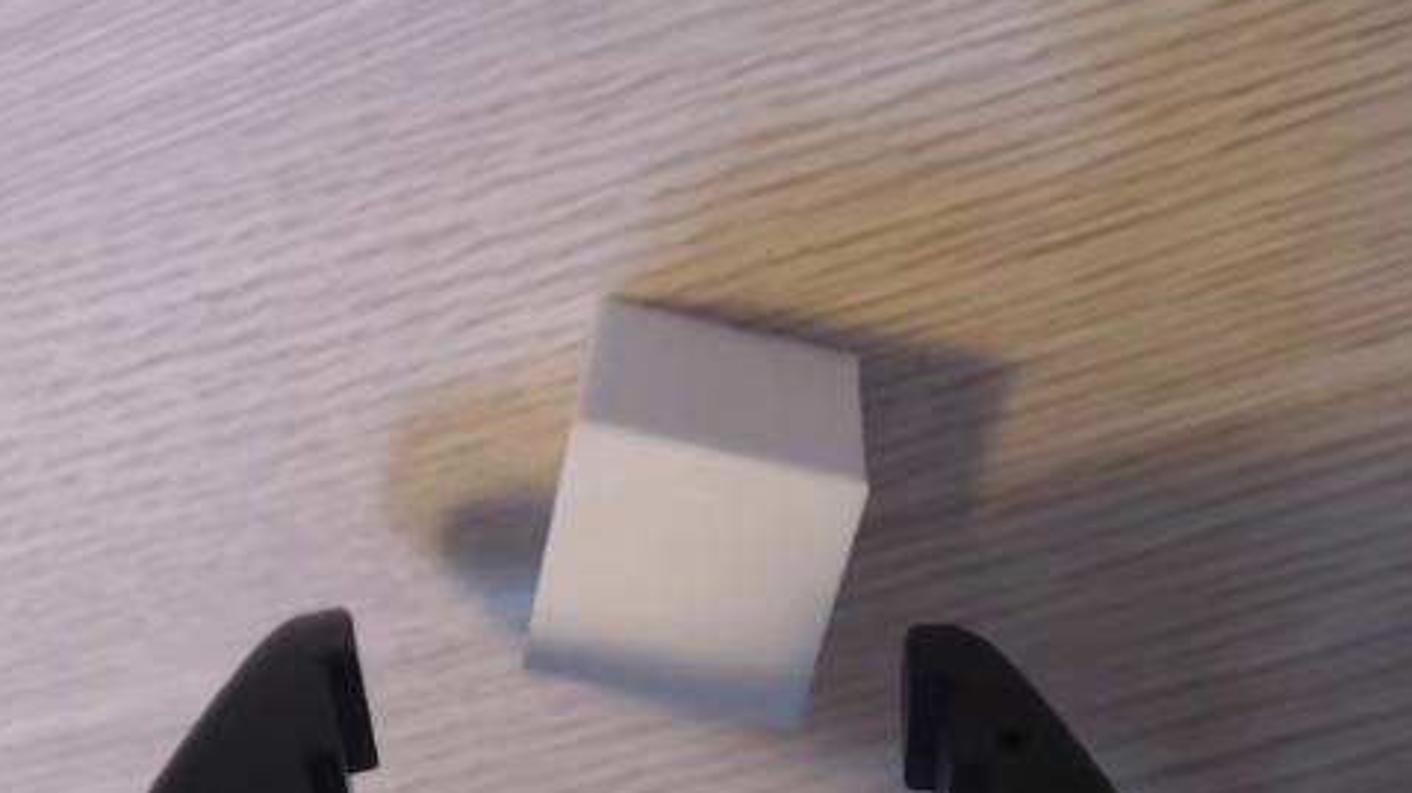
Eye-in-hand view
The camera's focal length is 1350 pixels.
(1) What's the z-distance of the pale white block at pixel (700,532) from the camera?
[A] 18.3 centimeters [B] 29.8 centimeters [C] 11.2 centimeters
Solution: C
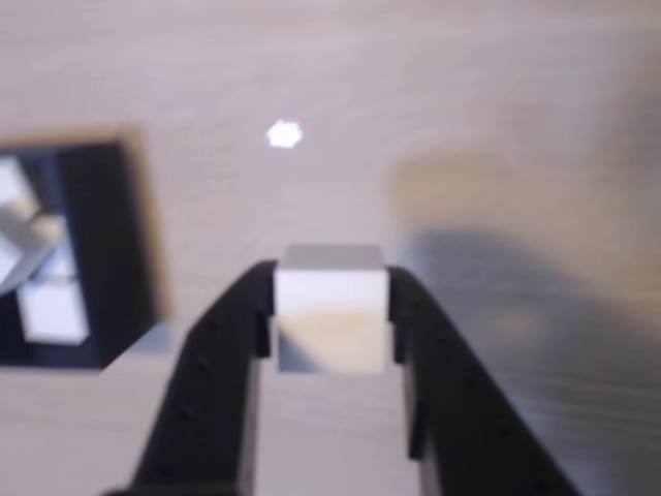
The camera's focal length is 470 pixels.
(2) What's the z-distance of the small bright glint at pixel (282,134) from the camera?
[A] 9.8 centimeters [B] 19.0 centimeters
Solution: B
